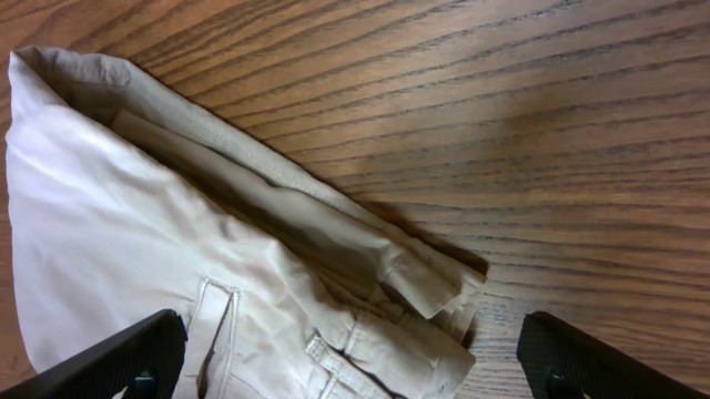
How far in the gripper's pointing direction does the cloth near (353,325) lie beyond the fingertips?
5.2 centimetres along the approach axis.
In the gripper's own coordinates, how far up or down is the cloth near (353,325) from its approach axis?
It's 4.9 centimetres down.
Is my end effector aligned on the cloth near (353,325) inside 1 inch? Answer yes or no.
no
